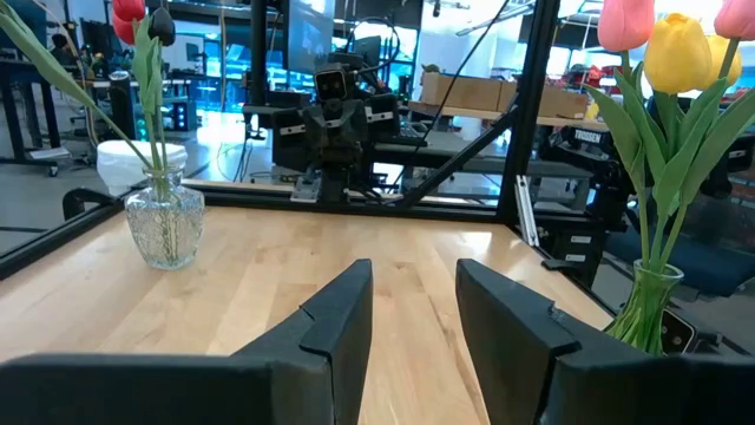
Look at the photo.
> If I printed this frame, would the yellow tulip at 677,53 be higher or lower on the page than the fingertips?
Higher
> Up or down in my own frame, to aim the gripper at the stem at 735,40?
Up
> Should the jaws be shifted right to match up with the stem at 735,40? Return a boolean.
True
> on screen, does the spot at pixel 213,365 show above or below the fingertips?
Below
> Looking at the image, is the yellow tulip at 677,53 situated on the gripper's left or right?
Right
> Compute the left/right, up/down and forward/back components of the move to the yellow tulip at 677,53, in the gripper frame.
Right: 16.9 cm / up: 7.0 cm / forward: 15.3 cm
